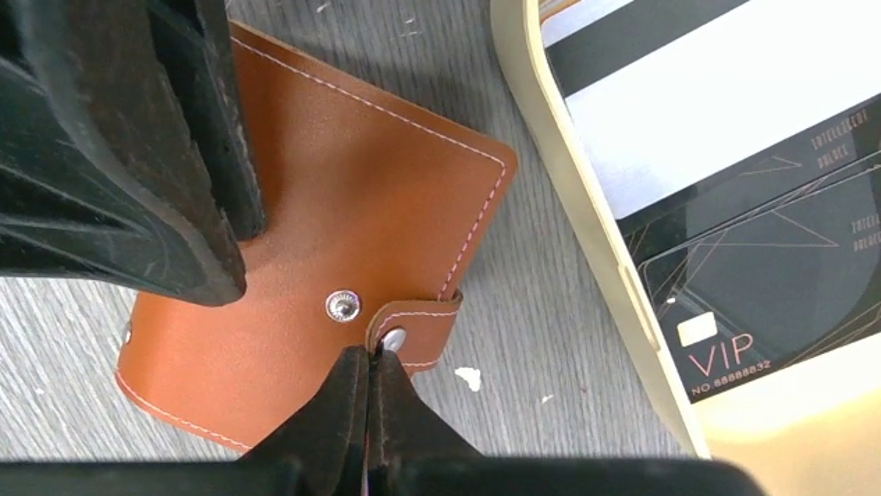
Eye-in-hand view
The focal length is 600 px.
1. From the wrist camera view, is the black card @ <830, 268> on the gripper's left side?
no
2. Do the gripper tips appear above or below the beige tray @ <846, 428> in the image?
above
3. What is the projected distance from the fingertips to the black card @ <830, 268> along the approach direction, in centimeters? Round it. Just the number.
3
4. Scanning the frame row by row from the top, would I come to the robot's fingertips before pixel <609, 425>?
yes
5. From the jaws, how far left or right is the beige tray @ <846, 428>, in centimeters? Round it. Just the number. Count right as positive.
15
